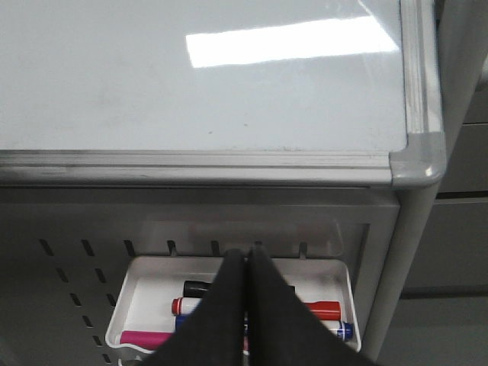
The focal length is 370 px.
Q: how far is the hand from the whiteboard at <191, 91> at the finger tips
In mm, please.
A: About 152 millimetres
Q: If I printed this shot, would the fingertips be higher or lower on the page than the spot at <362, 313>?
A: Higher
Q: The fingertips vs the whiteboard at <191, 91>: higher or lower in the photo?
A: Lower
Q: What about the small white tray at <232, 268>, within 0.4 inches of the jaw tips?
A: No
